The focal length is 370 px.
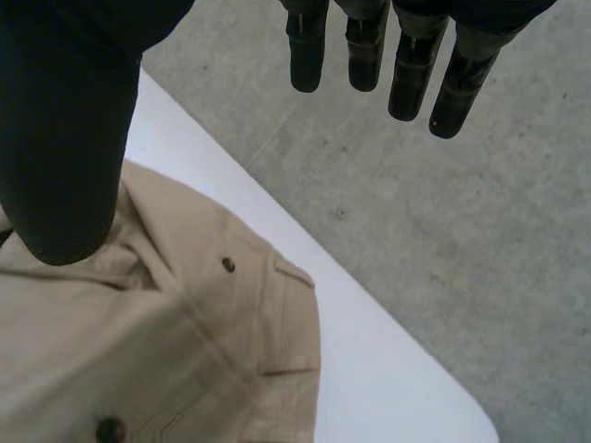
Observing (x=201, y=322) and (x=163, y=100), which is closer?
(x=201, y=322)

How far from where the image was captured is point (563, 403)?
1.950ft

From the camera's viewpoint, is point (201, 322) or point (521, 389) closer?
point (201, 322)

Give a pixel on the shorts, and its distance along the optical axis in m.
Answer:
[185,352], 0.268 m

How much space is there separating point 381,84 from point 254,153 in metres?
0.28

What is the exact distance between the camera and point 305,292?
40.7 cm

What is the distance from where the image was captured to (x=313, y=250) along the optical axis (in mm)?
681

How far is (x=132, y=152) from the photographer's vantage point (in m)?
0.54

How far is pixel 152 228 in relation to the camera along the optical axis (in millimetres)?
313

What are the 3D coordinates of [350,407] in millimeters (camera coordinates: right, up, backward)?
(66, -221, -435)

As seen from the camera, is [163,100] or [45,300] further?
[163,100]

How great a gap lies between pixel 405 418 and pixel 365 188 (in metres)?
0.37

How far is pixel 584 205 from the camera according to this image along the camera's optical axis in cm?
55.3

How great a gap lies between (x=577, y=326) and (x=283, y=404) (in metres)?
0.53

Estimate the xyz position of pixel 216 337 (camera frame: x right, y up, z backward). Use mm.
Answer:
(-63, -94, -295)

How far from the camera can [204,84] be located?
2.539 ft

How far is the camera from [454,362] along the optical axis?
2.134ft

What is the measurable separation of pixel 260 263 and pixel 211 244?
0.07 m
